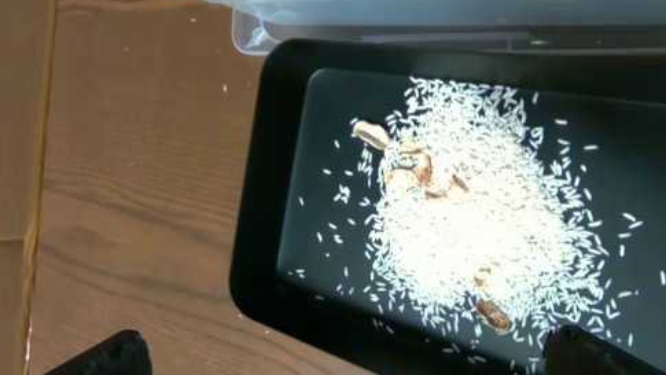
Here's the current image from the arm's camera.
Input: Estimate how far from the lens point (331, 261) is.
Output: 315 mm
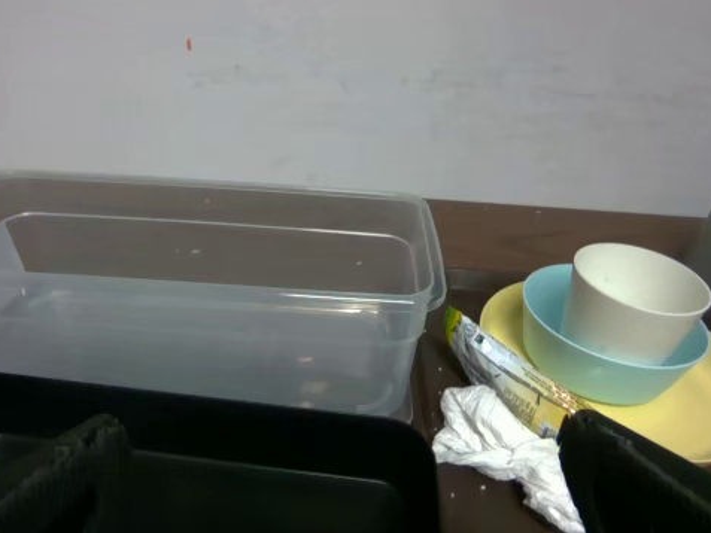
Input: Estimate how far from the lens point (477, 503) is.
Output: 258 mm
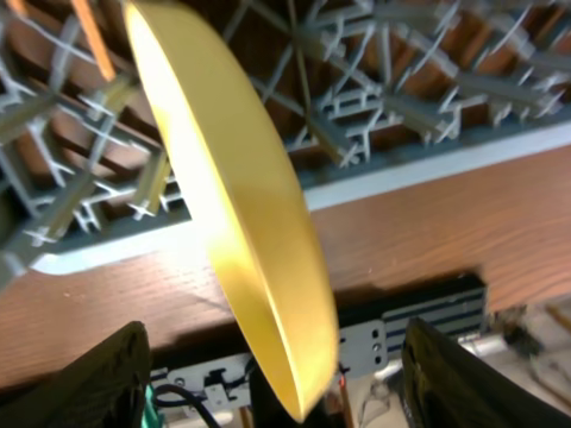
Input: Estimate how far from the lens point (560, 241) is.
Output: 368 mm
